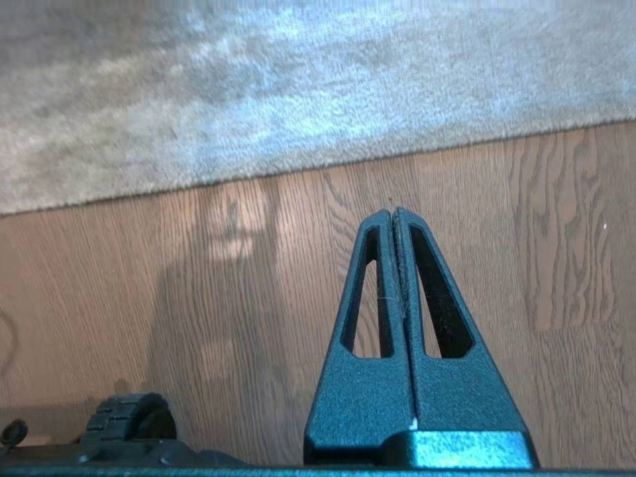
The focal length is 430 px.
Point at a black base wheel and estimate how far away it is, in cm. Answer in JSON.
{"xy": [131, 416], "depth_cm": 51.3}
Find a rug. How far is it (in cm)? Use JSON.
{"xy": [142, 97], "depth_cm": 58.8}
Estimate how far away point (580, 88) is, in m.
0.569
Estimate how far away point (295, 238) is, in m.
0.598
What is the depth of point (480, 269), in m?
0.586
